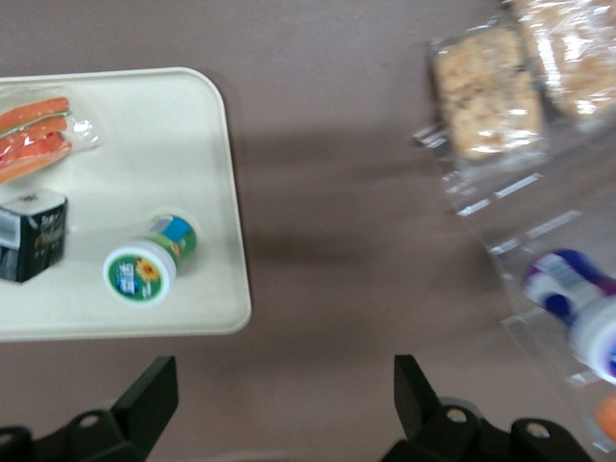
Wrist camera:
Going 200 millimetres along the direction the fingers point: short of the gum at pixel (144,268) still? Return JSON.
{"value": false}
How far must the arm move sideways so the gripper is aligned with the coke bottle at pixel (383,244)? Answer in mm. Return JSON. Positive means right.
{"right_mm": null}
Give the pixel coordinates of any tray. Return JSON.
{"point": [229, 183]}
